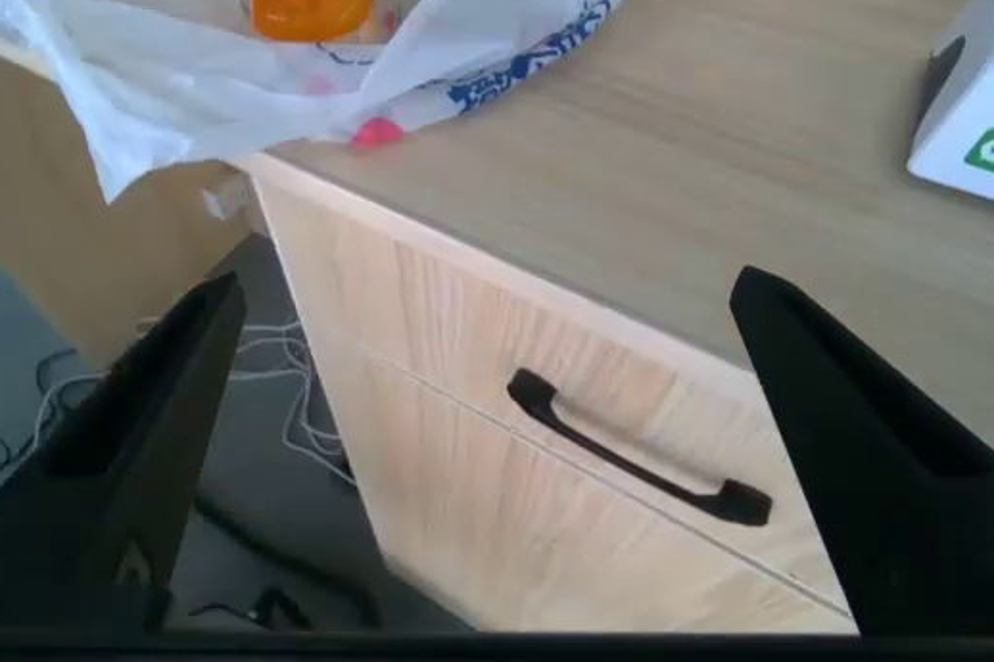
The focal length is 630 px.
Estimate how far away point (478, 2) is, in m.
0.292
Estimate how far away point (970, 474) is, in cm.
7.8
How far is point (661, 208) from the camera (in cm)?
28.6
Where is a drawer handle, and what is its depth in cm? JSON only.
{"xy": [741, 505], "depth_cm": 30.8}
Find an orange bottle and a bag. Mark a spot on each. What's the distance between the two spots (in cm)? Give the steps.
Orange bottle: pixel (309, 6), depth ≈ 30.2 cm
Bag: pixel (187, 93), depth ≈ 26.3 cm
Gap in the image plane ≈ 7.1 cm
Depth gap = 30.2 - 26.3 = 3.9 cm
Distance = √(gap in the image plane² + depth gap²) = √(7.1² + 3.9²) = 8.1 cm
